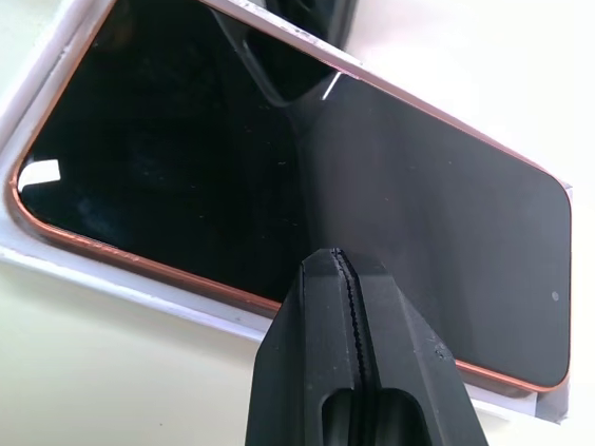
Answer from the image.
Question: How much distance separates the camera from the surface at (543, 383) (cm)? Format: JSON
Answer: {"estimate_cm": 12.5}

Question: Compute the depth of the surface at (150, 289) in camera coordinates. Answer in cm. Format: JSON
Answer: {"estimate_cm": 9.2}

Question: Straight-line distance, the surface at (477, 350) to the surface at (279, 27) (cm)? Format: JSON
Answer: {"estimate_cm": 10.6}

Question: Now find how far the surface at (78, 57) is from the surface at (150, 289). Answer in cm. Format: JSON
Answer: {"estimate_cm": 5.6}

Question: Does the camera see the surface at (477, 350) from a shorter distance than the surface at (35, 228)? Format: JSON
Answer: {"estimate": false}

